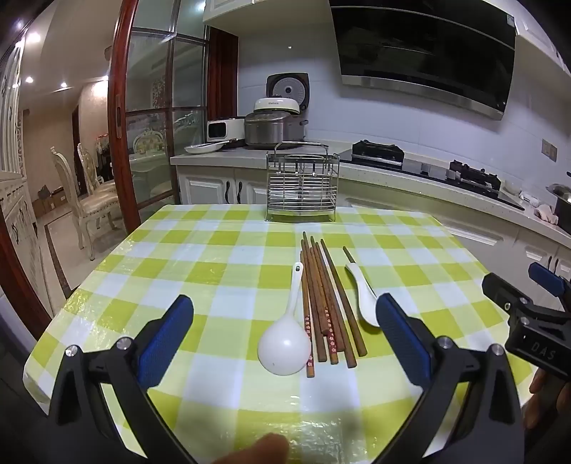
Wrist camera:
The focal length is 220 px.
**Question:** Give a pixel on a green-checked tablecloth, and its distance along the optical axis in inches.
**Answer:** [214, 257], 14.6 in

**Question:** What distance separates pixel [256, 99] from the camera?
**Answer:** 48.4 in

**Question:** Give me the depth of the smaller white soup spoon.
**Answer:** 10.6 in

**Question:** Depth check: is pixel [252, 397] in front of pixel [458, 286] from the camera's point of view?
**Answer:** Yep

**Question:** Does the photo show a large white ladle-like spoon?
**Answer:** Yep

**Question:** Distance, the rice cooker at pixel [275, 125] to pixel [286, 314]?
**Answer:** 34.7 in

